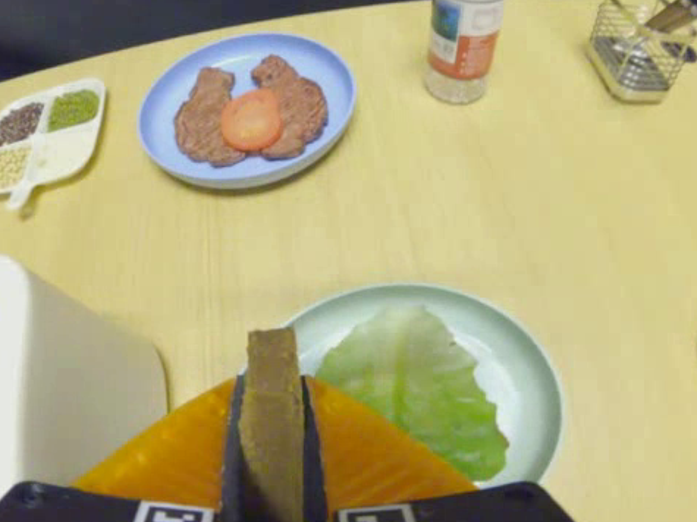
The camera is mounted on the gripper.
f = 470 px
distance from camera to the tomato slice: 387 millimetres.
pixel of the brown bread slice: (272, 440)
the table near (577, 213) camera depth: 360 millimetres.
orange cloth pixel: Not found.
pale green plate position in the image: (526, 359)
